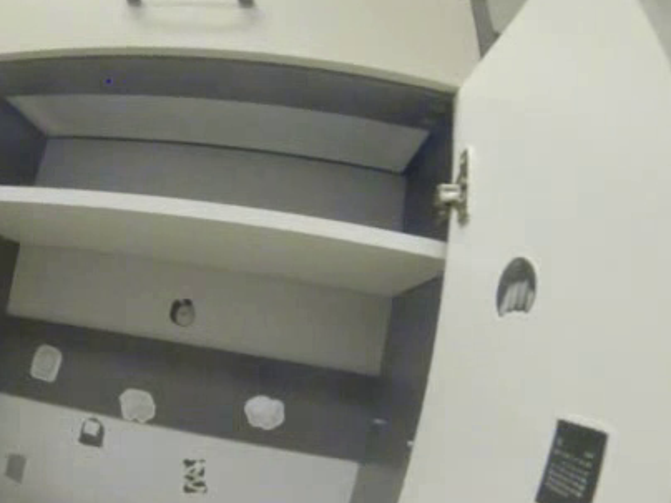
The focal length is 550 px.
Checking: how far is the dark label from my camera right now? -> 17.3 centimetres
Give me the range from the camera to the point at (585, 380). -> 18.7 centimetres
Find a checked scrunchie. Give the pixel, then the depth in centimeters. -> I can't find the checked scrunchie in this picture.
